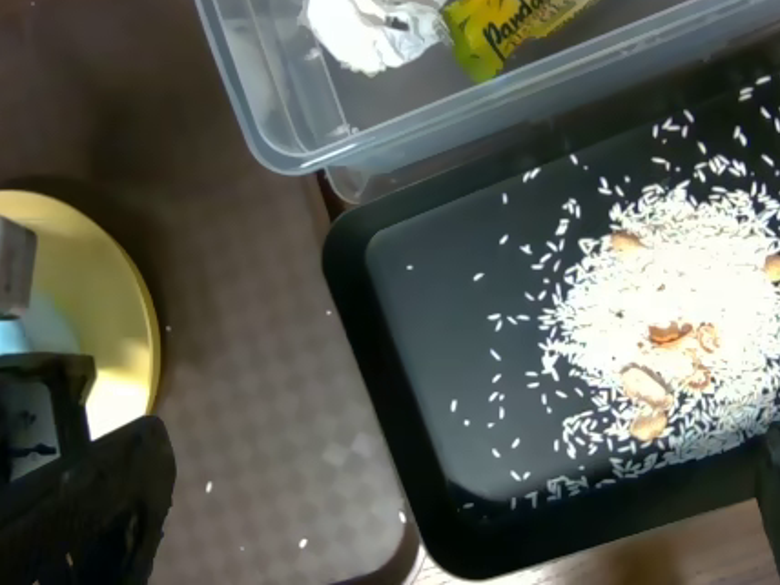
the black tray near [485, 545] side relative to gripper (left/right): right
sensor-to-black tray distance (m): 0.297
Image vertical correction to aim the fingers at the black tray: down
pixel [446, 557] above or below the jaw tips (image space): below
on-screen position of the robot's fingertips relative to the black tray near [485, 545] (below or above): above
